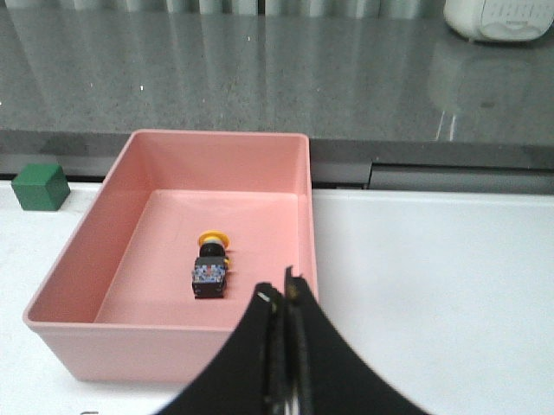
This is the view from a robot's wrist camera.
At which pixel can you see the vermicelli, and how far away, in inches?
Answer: I can't find the vermicelli in this picture.
For this image, determine the depth of pixel (98, 180).
Answer: about 25.6 in
Depth check: is pixel (296, 309) in front of the pink plastic tray at (131, 177) from the camera's point of view? Return a boolean.
Answer: true
What's the distance to pixel (284, 241) from the camera position?
Answer: about 21.9 in
